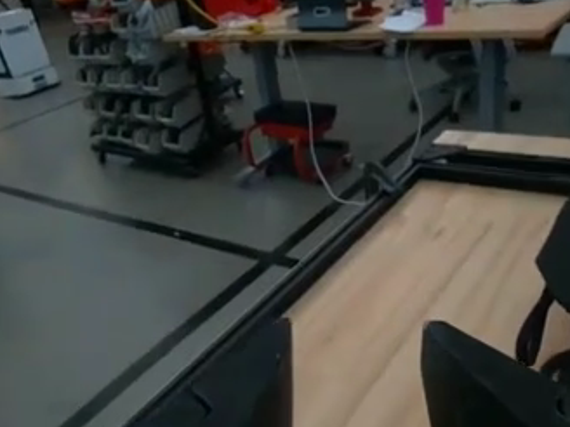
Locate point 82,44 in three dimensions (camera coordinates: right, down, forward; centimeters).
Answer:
(-117.4, -97.9, 338.4)

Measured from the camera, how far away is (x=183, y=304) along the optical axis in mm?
2169

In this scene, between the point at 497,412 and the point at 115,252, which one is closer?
the point at 497,412

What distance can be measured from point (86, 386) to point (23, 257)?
3.787 ft

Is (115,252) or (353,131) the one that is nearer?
(115,252)

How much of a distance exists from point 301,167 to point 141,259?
0.958m

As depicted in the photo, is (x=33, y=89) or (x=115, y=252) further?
(x=33, y=89)

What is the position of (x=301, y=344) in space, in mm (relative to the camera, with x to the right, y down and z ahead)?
(16, 125, 527)

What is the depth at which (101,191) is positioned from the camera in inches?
132.32

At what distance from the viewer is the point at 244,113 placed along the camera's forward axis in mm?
3713

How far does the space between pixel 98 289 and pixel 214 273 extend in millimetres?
503

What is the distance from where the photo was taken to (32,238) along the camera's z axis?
9.657 feet

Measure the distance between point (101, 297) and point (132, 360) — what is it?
0.484m

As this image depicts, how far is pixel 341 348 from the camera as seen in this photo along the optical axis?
515mm

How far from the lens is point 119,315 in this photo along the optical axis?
2183mm

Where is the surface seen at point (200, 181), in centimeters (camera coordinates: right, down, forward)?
(-47.7, -17.7, 325.5)

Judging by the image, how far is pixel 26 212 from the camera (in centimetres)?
326.5

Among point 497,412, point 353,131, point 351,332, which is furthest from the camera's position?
point 353,131

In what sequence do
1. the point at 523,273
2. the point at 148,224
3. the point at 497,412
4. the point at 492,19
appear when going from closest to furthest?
1. the point at 497,412
2. the point at 523,273
3. the point at 492,19
4. the point at 148,224

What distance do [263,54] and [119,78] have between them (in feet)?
2.862

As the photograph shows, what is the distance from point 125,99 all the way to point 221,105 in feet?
1.838

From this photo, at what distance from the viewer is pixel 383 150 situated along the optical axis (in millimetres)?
3231

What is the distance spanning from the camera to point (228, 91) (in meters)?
3.625
